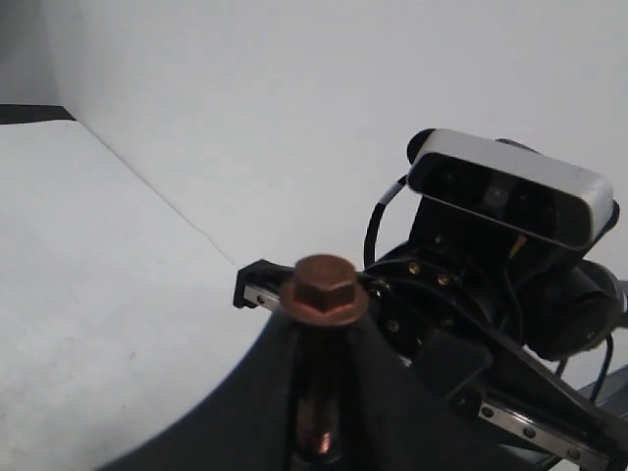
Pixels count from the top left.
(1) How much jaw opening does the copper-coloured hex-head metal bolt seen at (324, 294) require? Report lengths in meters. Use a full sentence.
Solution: The span of the copper-coloured hex-head metal bolt seen at (324, 294) from edge to edge is 0.02m.
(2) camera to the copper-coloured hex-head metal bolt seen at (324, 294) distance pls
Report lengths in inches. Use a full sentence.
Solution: Seen from the camera, the copper-coloured hex-head metal bolt seen at (324, 294) lies at a depth of 4in.
